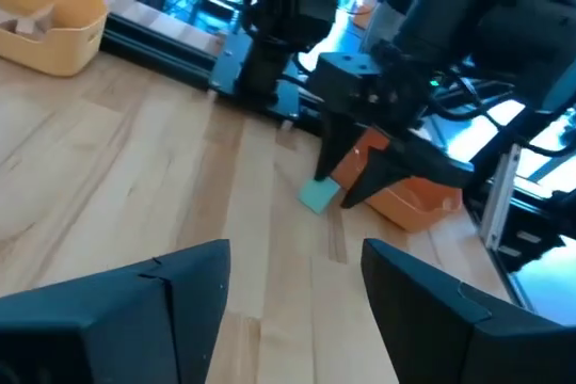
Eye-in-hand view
Tell me the sideways offset of the block at 319,191 relative to the end effector. [centimeters]
right: 4.9
Forward distance along the gripper's axis, fingertips to the block at 319,191? [centimeters] Number only.
26.2
